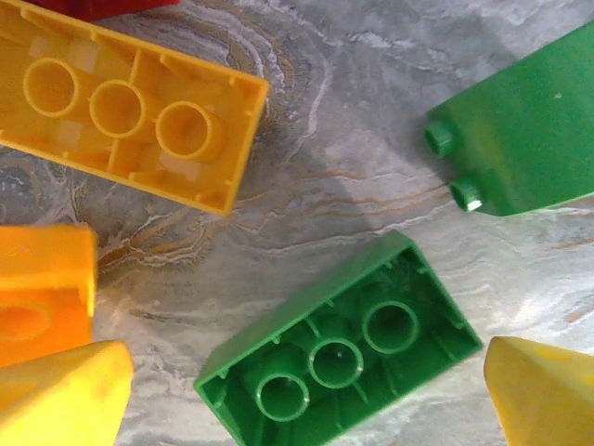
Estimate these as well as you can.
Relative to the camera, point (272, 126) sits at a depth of 4.0 in.
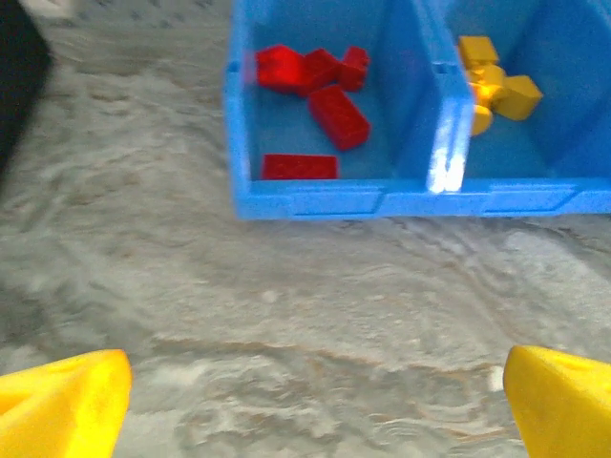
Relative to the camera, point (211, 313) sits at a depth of 11.0 in.
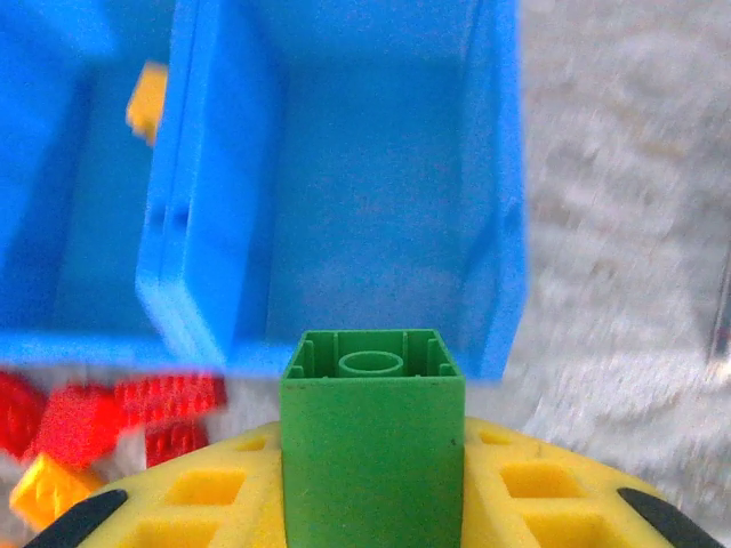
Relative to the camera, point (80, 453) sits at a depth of 10.1 in.
